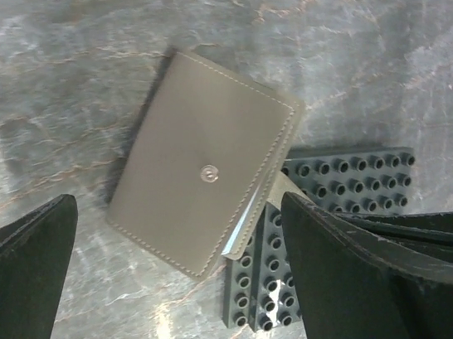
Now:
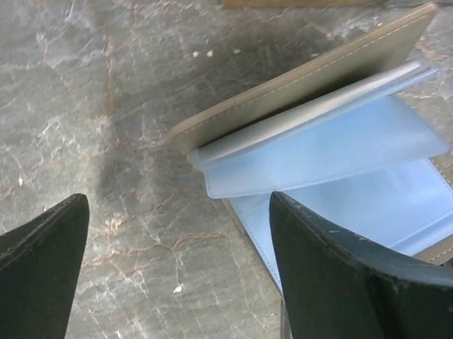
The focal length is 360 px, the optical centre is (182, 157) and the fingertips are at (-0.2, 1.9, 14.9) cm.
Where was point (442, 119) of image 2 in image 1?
[348, 52]
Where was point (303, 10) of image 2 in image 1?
out of view
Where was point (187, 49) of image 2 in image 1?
out of view
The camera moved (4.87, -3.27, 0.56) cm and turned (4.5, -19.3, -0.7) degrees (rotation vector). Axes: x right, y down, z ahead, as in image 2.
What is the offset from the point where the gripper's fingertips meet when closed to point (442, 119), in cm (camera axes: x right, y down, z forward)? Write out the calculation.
Match in image 1: (348, 52)
Lens distortion: small
With the camera's turn undone = (348, 52) rotated by (-4.5, 19.3, 0.7) degrees = (525, 63)
Disparity in x = 525 − 442 = 83 px
Pixels from centre = 525 − 182 = 343 px
Depth = (focal length × move right − pixels from centre × move ahead) / disparity = (360 × 4.87 − 343 × 0.56) / 83 = (1753.2 − 192.08) / 83 = 1561.12 / 83 = 18.8 cm
Right of the camera ≈ 13.8 cm
Down from the camera ≈ -2.0 cm
Offset = (right, down, depth) − fingertips = (13.8, -2.0, 18.8) − (-0.2, 1.9, 14.9) = (14.0, -3.9, 3.9) cm
Between the fingers? no
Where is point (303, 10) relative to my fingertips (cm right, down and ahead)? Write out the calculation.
Match in image 1: out of view, so can't triangulate
Estimated depth ≈ 18.3 cm
Right of the camera = (x − centre x) × depth / focal length = (303 − 182) × 18.3 / 360 = 6.2 cm
Down from the camera = (y − centre y) × depth / focal length = (10 − 157) × 18.3 / 360 = -7.5 cm
Offset = (right, down, depth) − fingertips = (6.2, -7.5, 18.3) − (-0.2, 1.9, 14.9) = (6.4, -9.4, 3.4) cm
Between the fingers? no
